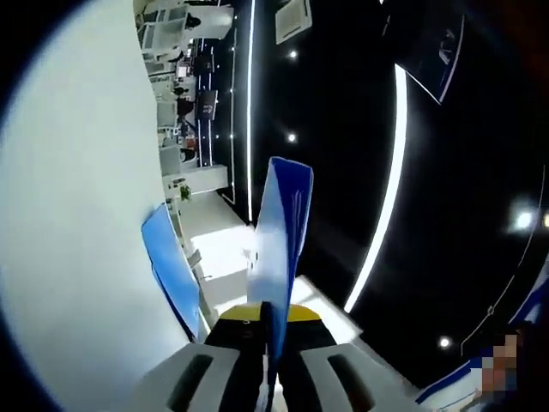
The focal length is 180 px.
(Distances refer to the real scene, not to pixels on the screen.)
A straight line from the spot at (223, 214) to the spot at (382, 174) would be 4.92 m long.
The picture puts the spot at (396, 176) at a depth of 1.39 m.
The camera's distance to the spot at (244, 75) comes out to 3.60 m.
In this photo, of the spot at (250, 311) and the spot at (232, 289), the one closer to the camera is the spot at (250, 311).
